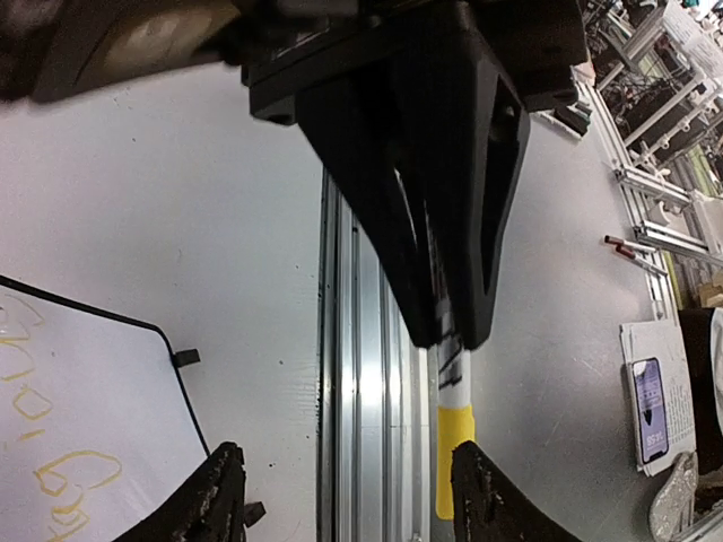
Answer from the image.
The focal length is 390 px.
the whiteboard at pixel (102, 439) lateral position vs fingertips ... 14.8 centimeters to the left.
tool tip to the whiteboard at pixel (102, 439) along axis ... 5.3 centimeters.
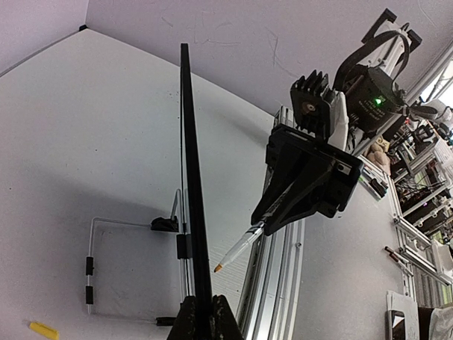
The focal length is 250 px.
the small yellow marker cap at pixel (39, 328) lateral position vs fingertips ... 22.6 centimeters to the left.
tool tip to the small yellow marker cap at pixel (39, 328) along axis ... 7.0 centimeters.
